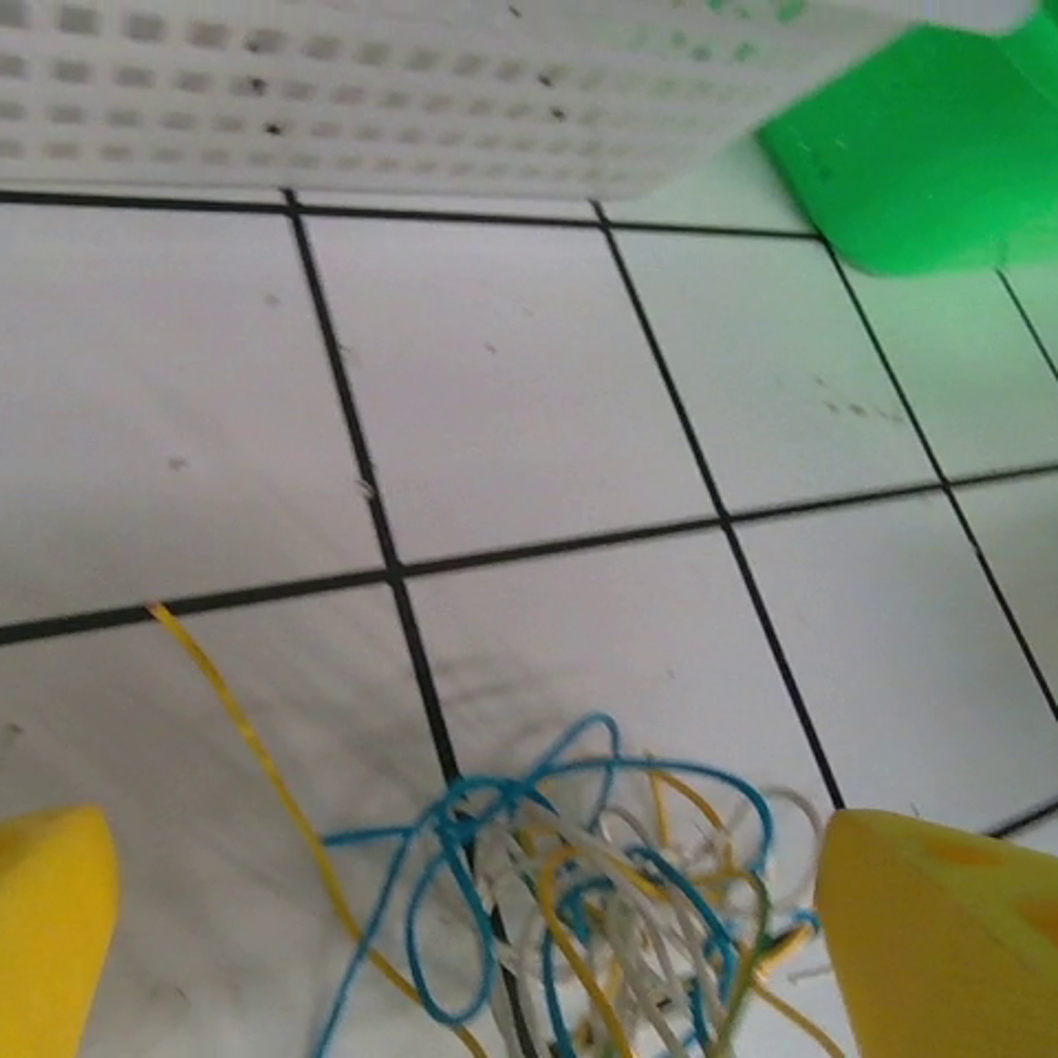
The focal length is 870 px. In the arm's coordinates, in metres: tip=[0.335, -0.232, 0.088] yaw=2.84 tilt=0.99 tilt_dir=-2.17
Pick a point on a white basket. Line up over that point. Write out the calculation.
White basket: pixel (305, 87)
Going straight down, the gripper lands at: (284, 899)
Gap right in the picture ≈ -0.023 m, after correcting for the viewing angle (in raw pixels, the point is right of the landing spot)
Gap up in the picture ≈ 0.145 m
Picture right, in the arm's axes = (cos(yaw), sin(yaw)) = (cos(2.84), sin(2.84)) = (-0.955, 0.297)
Picture up, in the arm's axes = (-sin(yaw), cos(yaw)) = (-0.297, -0.955)
Move = gap right · picture right + gap up · picture up = -0.023 · (-0.955, 0.297) + 0.145 · (-0.297, -0.955) = (-0.021, -0.145) m
Goal = tip + move = (0.335, -0.232) + (-0.021, -0.145) = (0.314, -0.377) m
Length of the move = √((-0.021)² + (-0.145)²) = 0.147 m
Lined up before the move (within 0.02 m)? 0.147 ≥ 0.02, so no
